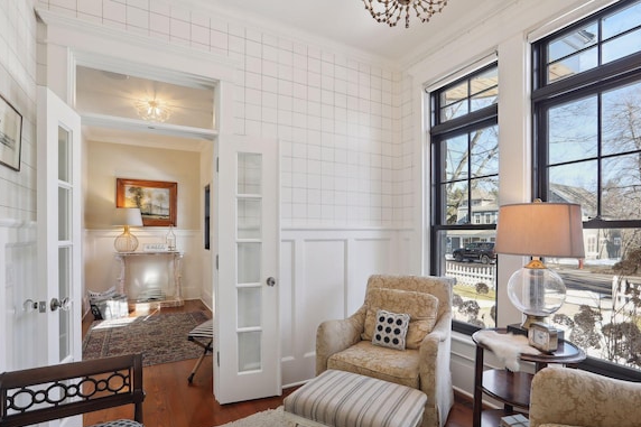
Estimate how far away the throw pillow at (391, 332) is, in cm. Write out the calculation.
Endpoints: (393, 312), (387, 347)
Physical size ≈ 24.9 cm
Size in pixels = √((393 − 387)² + (347 − 312)²) = 36 px
Focal length ≈ 350 px
Depth = focal length × physical size ÷ size in pixels = 350 × 24.9 ÷ 36 = 242.1 cm
